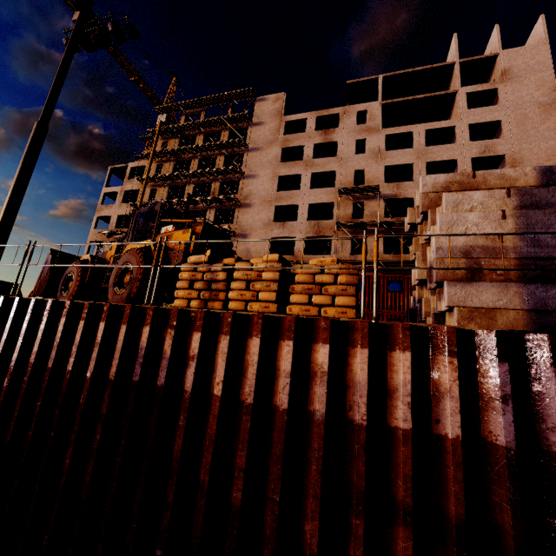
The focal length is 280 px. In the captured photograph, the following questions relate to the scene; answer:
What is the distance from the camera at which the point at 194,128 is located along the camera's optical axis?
39344 millimetres

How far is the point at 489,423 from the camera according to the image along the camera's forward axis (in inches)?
122

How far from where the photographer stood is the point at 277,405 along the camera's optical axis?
3787 millimetres

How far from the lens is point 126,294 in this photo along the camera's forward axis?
767 cm

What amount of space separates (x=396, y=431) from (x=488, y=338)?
1548 millimetres

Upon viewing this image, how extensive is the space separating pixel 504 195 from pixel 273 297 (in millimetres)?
4021

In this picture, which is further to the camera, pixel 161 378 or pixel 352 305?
pixel 352 305

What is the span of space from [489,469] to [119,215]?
4662 cm

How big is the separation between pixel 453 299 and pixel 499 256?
916 mm

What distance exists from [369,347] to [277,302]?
212cm

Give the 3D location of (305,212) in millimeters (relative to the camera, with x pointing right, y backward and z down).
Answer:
(3084, -31328, -7391)

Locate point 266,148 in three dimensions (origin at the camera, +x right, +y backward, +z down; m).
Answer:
(-1.49, -35.38, -16.42)

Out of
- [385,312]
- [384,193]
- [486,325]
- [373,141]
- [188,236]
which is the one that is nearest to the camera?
[486,325]

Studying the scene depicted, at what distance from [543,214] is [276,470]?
5146mm

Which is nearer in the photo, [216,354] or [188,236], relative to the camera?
[216,354]

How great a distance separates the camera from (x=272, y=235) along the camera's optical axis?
31.8m

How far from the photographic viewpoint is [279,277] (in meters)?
5.29

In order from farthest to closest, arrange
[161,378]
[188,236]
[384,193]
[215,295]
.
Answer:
1. [384,193]
2. [188,236]
3. [215,295]
4. [161,378]

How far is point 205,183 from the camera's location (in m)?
37.2

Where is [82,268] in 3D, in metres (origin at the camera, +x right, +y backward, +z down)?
(-7.10, -10.08, -0.33)

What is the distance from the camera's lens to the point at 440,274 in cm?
423

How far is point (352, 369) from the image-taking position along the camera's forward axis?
366 cm

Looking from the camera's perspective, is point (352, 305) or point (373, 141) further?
point (373, 141)
